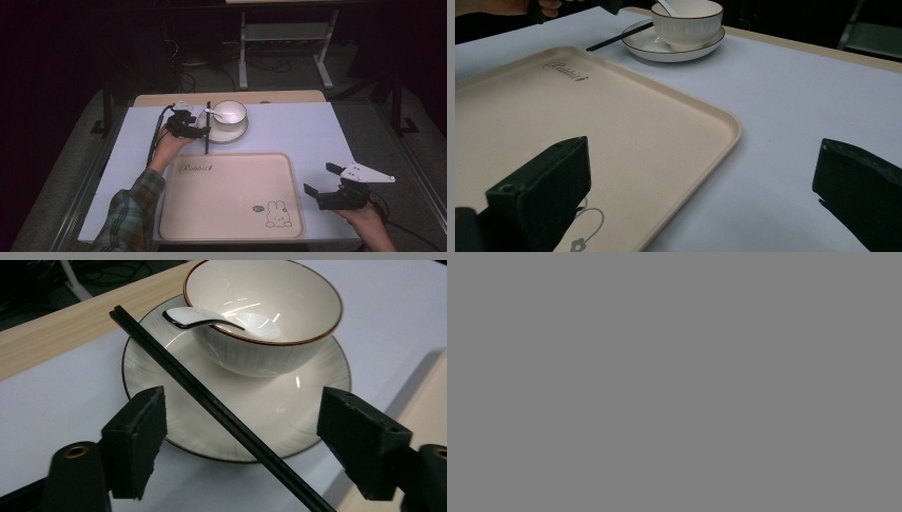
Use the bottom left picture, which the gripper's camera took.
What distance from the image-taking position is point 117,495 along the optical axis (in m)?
0.068

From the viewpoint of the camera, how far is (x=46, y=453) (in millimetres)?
164

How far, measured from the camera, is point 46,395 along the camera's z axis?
0.189 m

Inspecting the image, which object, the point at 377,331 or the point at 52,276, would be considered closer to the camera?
the point at 377,331

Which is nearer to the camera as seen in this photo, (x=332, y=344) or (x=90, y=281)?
(x=332, y=344)

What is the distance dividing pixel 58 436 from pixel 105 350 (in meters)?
0.089

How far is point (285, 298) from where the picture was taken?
20.6 cm

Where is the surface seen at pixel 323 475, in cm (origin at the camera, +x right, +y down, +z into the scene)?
(7.3, 6.6, 16.9)

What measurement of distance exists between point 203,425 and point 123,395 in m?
0.076

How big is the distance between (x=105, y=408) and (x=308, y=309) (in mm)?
185

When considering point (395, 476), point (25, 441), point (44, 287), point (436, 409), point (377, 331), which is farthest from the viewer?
point (44, 287)

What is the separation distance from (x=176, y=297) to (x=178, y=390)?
0.094m

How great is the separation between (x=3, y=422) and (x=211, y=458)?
0.165 metres

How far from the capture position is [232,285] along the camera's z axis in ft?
0.674

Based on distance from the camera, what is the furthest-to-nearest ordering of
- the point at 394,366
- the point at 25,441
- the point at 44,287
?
the point at 44,287 > the point at 394,366 > the point at 25,441

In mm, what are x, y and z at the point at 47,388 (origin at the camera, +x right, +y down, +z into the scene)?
(-149, 2, 193)

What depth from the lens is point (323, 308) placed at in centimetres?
18.1

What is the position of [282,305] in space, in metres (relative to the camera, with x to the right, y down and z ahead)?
(0.053, -0.073, 0.207)

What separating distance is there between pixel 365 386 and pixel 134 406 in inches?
8.60

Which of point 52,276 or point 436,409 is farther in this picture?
point 52,276

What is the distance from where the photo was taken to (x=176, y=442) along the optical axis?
5.87 inches

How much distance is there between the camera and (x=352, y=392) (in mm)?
216

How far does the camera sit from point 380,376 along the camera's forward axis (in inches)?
9.00
